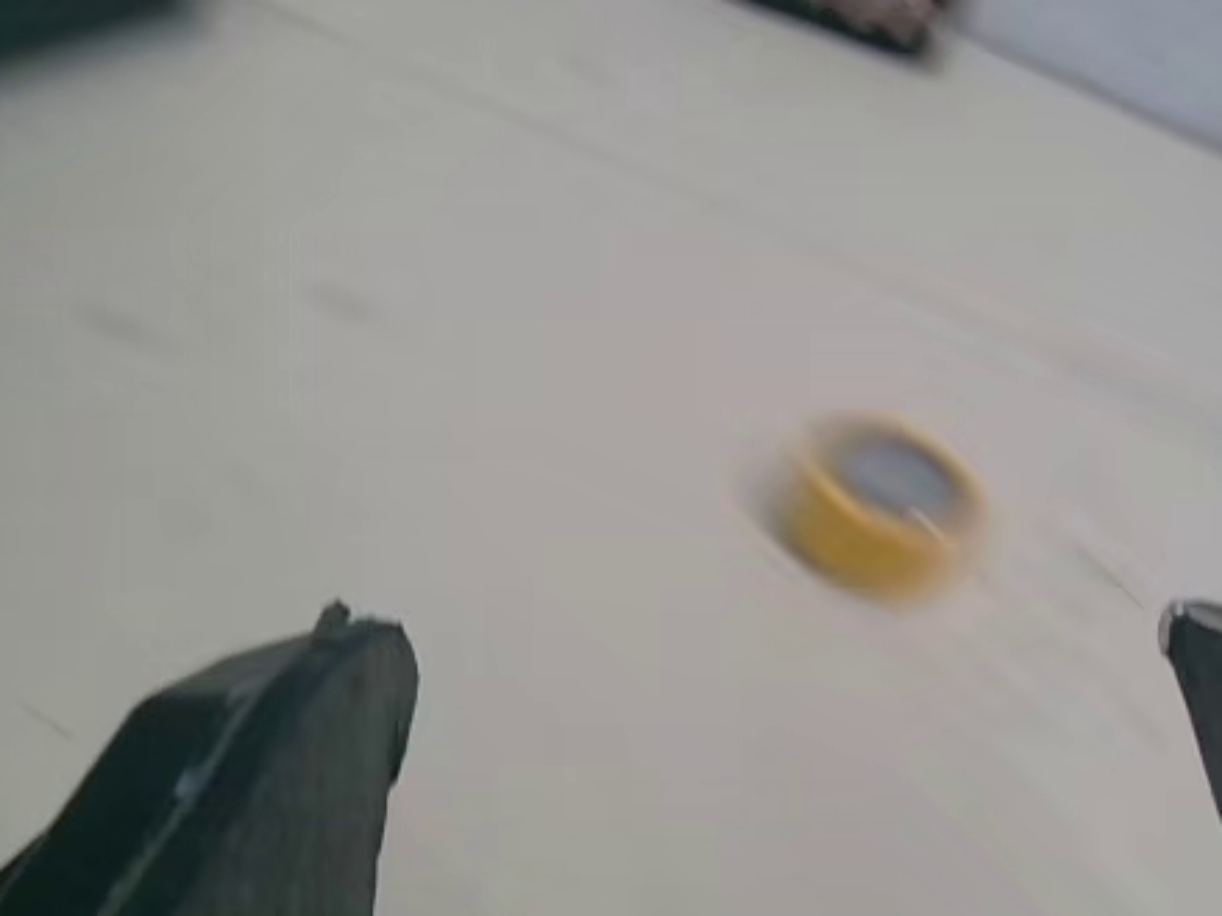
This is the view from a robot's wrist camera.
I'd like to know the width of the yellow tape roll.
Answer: Probably around 4.4cm.
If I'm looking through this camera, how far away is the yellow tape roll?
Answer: I'd estimate 26.3cm.
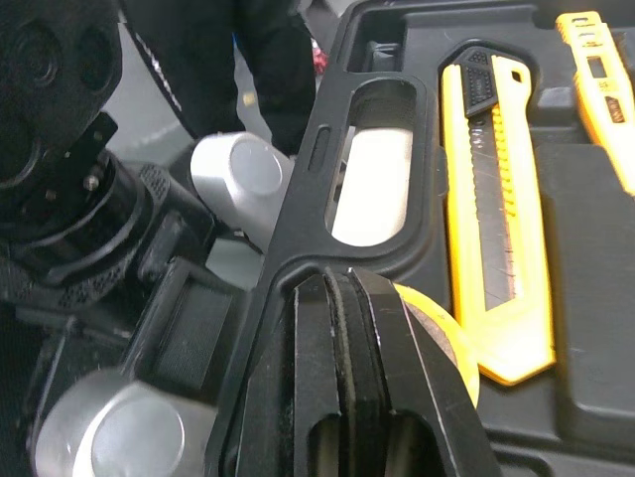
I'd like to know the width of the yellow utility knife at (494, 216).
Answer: Probably around 2.8cm.
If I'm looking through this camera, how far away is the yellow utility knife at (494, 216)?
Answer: I'd estimate 12.4cm.
